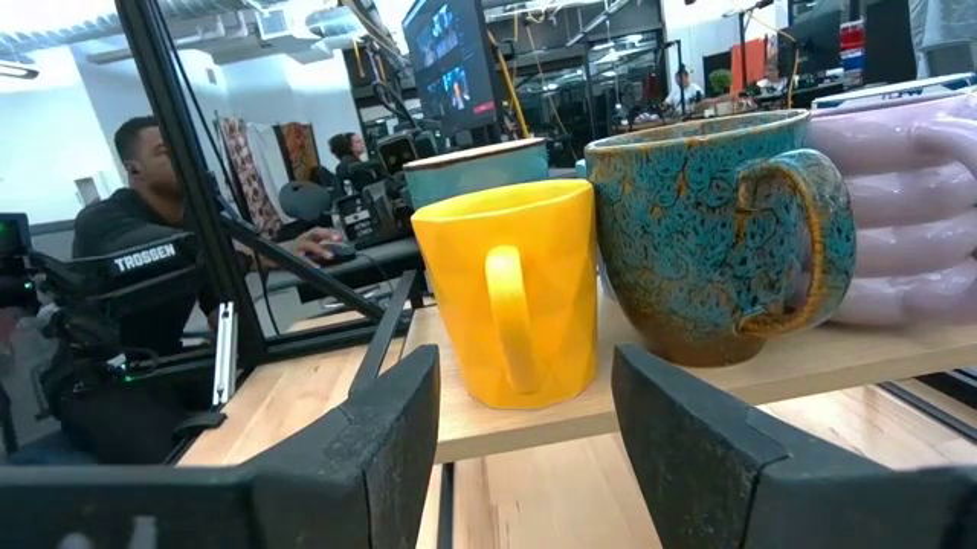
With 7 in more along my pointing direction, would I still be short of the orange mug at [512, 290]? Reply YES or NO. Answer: NO.
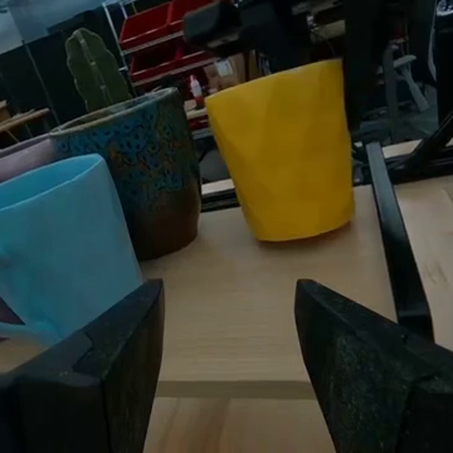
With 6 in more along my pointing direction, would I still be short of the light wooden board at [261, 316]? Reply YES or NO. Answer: NO.
